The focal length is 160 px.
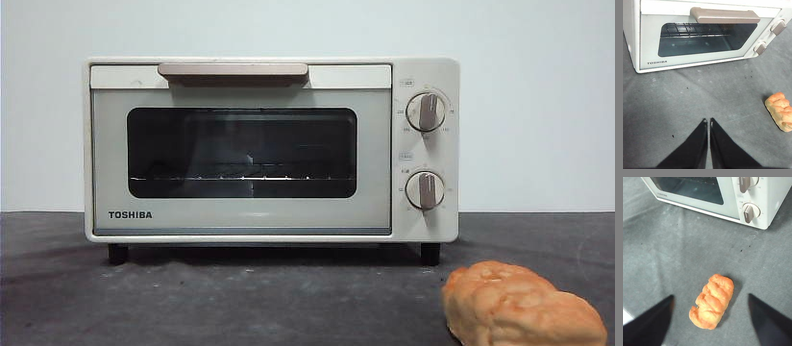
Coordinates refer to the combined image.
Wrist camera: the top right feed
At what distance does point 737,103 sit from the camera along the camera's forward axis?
0.43 m

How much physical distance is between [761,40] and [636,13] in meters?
0.33

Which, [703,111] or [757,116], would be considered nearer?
[703,111]

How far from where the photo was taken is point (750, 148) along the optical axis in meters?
0.37

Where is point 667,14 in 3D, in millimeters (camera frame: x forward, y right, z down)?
(243, -60, -105)

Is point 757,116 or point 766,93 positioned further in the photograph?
point 766,93

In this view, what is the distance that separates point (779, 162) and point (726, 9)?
0.36m

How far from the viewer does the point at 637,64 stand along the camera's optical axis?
319 millimetres

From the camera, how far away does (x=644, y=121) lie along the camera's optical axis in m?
0.32

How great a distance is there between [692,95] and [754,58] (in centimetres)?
28.5

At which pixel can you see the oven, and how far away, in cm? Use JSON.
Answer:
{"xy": [650, 45], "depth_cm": 28.5}

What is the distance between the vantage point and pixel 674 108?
1.167ft

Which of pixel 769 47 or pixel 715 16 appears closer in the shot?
pixel 715 16

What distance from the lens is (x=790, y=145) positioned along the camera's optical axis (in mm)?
412

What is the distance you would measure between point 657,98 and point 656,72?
0.232 ft

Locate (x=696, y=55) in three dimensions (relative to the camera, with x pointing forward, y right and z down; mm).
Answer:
(377, -26, -68)

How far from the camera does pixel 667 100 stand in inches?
14.21

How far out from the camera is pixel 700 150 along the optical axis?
3.02 inches
